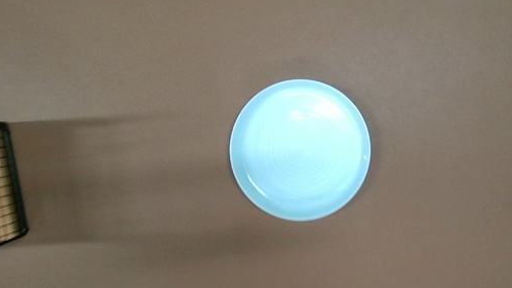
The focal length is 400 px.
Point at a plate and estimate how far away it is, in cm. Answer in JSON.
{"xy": [299, 139], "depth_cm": 51.9}
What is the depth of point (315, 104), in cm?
51.0
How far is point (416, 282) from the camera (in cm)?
55.3
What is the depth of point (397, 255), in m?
0.547
